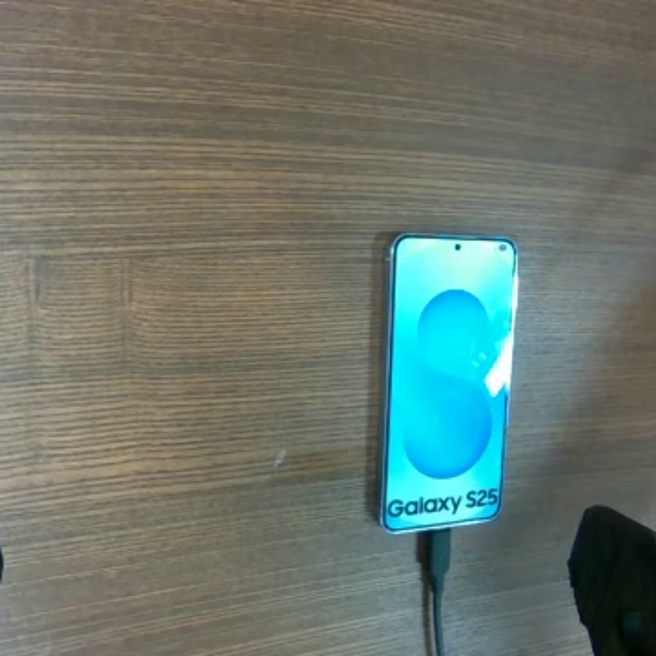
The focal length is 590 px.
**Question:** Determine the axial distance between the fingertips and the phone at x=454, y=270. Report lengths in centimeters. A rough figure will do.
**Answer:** 20 centimeters

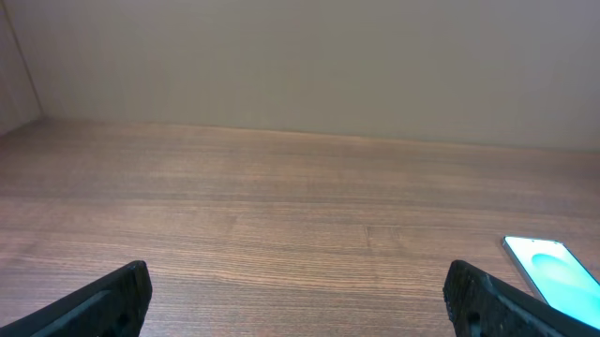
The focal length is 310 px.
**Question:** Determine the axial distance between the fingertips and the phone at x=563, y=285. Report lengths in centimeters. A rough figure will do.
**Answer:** 16 centimeters

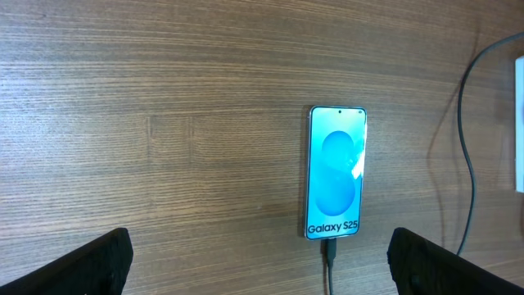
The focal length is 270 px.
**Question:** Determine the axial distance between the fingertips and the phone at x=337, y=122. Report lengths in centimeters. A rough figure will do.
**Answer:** 20 centimeters

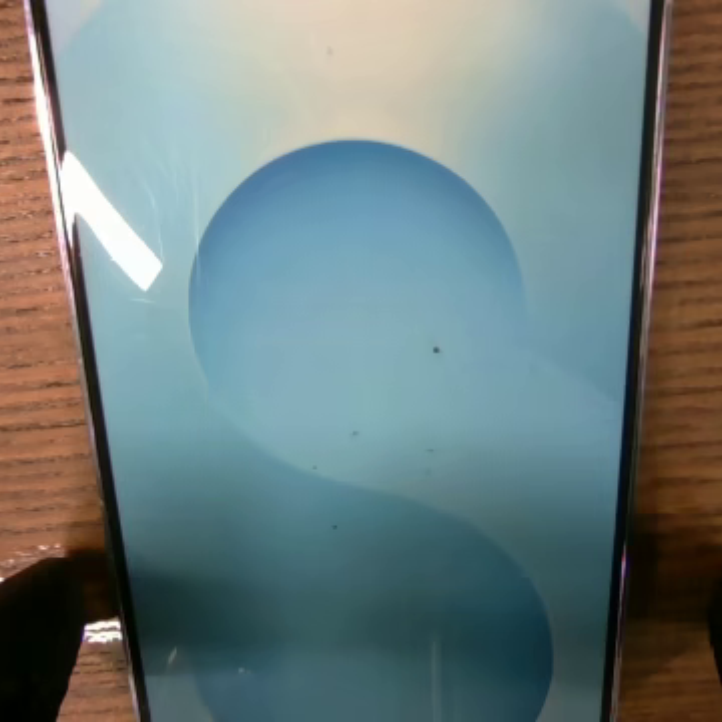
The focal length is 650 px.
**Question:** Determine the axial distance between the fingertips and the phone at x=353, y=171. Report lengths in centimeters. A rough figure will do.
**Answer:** 1 centimeter

